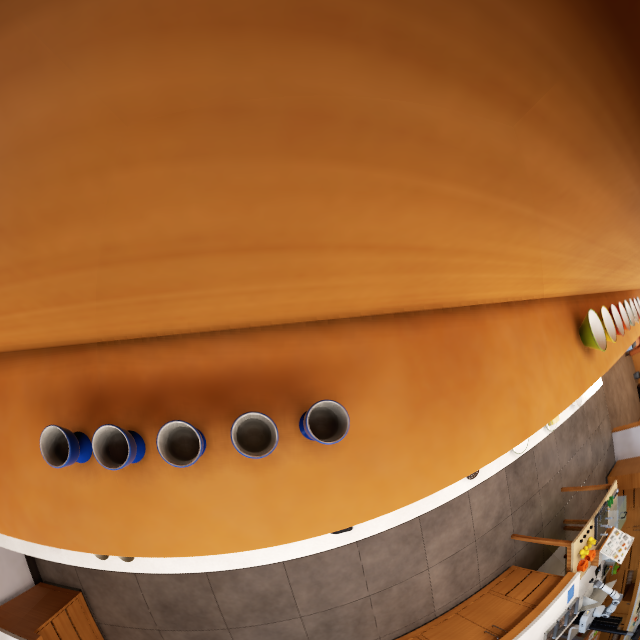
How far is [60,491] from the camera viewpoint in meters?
0.21

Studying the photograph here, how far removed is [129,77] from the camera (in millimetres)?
74

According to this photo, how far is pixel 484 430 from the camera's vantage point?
408 mm

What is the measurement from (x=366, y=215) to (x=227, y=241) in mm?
111

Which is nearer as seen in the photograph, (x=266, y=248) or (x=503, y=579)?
(x=266, y=248)

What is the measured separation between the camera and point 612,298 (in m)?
0.86

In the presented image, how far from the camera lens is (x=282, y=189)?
172 millimetres

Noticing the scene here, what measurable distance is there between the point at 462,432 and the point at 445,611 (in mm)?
2813

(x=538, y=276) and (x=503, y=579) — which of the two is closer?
(x=538, y=276)

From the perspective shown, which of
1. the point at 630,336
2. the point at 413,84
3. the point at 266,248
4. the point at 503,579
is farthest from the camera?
the point at 503,579

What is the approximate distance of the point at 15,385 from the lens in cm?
24.0

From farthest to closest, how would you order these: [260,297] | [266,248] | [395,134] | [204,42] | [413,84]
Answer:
[260,297] → [266,248] → [395,134] → [413,84] → [204,42]

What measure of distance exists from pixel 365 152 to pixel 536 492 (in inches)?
144.65

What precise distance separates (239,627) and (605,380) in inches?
247.38

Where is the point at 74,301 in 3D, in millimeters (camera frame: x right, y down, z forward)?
(-248, -19, 214)

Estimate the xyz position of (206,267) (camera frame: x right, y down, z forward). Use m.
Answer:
(-0.098, -0.046, 0.232)

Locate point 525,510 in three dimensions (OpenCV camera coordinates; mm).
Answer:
(2185, 2025, 1997)

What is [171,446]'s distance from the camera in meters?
0.27

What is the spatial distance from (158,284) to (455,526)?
8.998 feet

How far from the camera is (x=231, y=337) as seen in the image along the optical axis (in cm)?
36.8

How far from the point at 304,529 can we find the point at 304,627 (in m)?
2.23

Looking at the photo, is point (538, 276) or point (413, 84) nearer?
point (413, 84)

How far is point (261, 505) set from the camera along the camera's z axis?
291 millimetres
